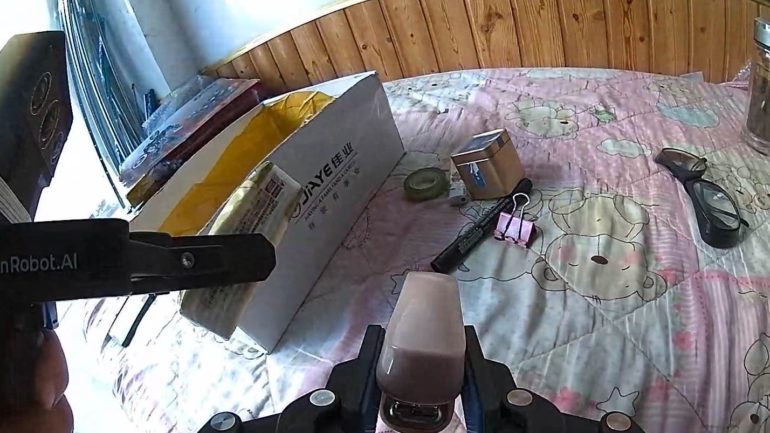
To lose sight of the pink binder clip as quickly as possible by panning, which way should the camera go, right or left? Left
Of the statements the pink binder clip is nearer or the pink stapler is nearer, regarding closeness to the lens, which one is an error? The pink binder clip is nearer
